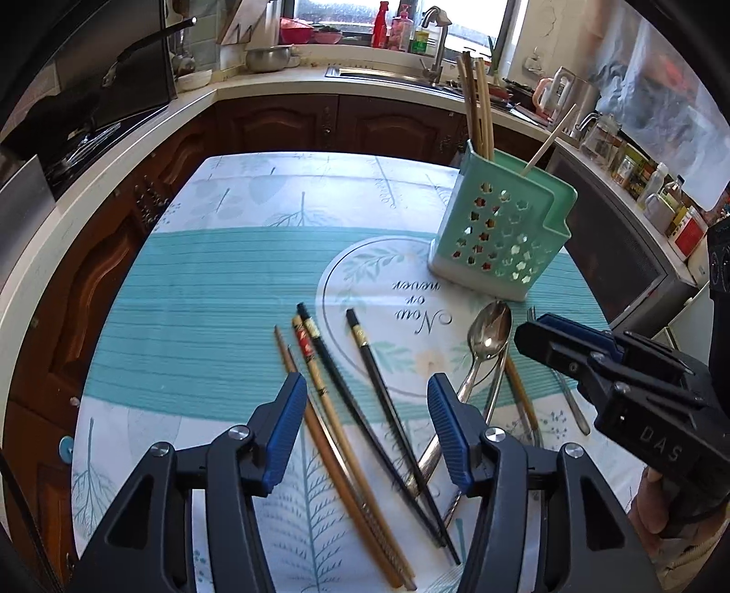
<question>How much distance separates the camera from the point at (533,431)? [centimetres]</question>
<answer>It's about 20.6 centimetres away.</answer>
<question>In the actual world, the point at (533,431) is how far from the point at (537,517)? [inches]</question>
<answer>Approximately 3.3 inches.</answer>
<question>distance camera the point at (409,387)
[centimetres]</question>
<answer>I'd estimate 22.6 centimetres.</answer>
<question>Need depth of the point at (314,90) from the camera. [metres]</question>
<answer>Close to 0.575 metres.</answer>
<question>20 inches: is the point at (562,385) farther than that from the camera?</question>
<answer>No.</answer>
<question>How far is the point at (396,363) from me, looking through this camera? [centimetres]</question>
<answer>Estimated at 23.9 centimetres.</answer>
